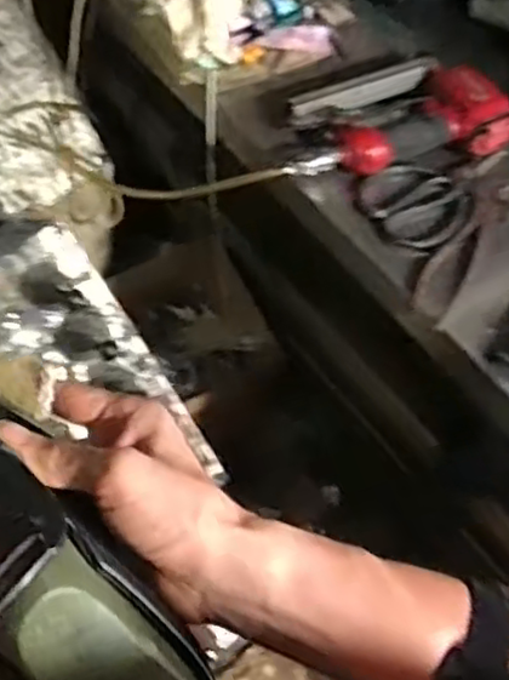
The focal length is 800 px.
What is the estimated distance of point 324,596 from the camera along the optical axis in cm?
38.1

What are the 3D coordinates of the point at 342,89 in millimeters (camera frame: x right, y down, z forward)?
(92, -276, 937)

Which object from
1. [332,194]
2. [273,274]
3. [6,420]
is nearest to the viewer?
[6,420]

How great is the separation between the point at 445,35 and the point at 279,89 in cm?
25.5

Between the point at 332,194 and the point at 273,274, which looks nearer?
the point at 332,194

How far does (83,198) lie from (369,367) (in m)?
0.648

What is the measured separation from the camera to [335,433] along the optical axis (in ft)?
5.145

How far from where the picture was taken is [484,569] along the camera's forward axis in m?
1.447

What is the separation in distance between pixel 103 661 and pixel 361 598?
0.449ft

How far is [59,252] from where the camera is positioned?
2.651 feet

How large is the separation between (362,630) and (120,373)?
1.751 feet

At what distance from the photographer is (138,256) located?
1.681 m

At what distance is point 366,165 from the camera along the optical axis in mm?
911

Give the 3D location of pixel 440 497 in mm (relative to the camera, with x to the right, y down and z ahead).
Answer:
(329, 289, 1504)

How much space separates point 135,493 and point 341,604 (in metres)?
0.112

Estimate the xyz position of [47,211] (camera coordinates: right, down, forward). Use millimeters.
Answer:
(-278, -171, 1053)

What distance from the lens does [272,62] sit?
0.956 m

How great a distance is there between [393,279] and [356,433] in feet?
2.428

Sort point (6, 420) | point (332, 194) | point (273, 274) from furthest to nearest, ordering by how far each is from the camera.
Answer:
point (273, 274)
point (332, 194)
point (6, 420)

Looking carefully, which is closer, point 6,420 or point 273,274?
point 6,420

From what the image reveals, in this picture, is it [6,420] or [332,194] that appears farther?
[332,194]

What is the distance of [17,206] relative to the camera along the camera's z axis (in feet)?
3.352

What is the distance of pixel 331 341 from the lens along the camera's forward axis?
1.527 metres
